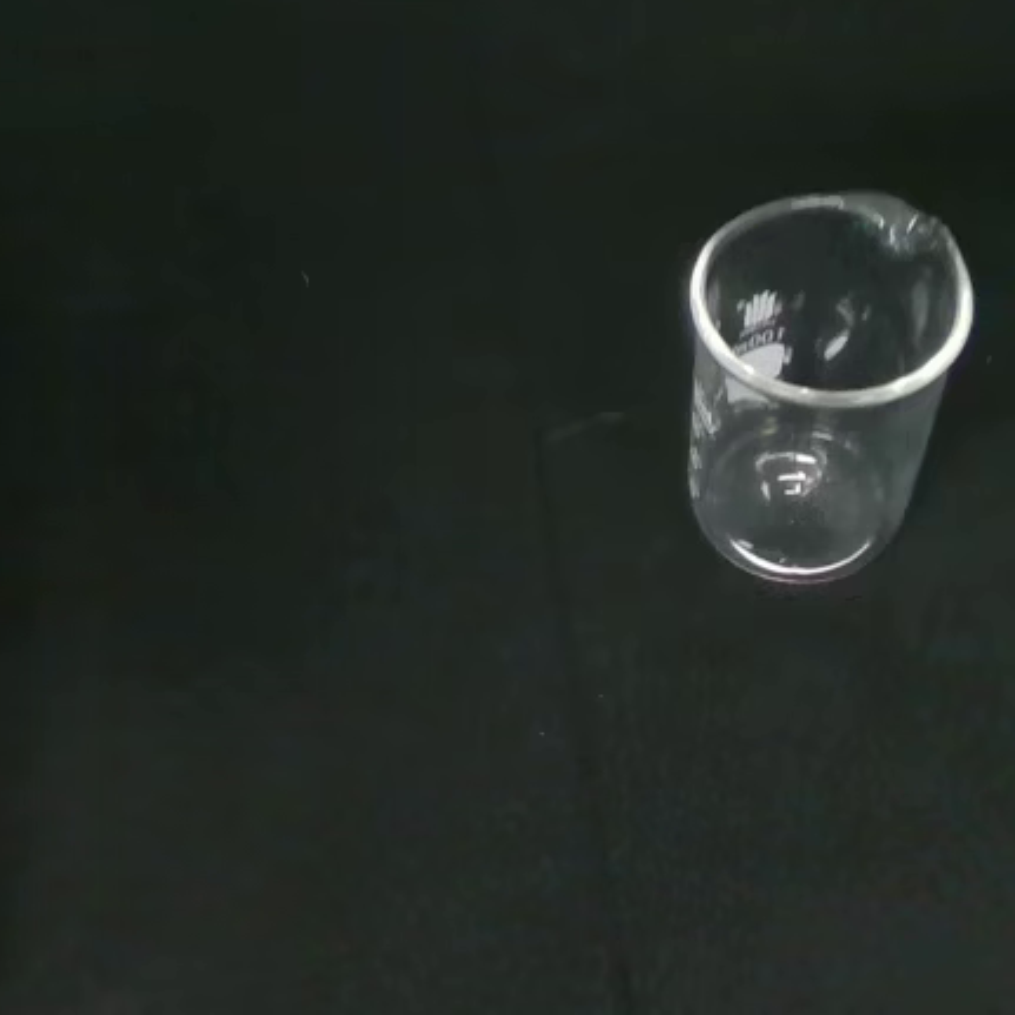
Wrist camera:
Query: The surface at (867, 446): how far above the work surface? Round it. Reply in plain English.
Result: The surface at (867, 446) is 5 cm above the work surface.
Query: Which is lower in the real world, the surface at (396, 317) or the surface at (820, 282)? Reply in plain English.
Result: The one that's lower is the surface at (396, 317).
